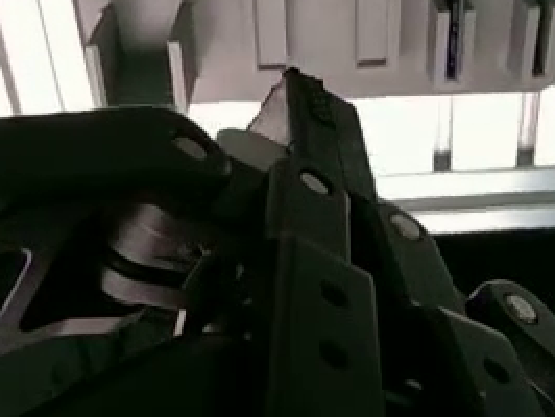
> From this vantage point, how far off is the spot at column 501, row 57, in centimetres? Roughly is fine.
36 centimetres from the camera.
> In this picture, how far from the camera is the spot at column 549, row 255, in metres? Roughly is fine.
Around 1.37 metres.
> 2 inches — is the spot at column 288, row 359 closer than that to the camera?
No.
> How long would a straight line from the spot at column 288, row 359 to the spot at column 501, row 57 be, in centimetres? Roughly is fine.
About 31 centimetres apart.
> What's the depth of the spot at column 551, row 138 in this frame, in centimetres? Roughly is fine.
Depth: 39 centimetres.
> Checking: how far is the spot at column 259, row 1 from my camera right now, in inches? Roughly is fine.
Close to 13 inches.
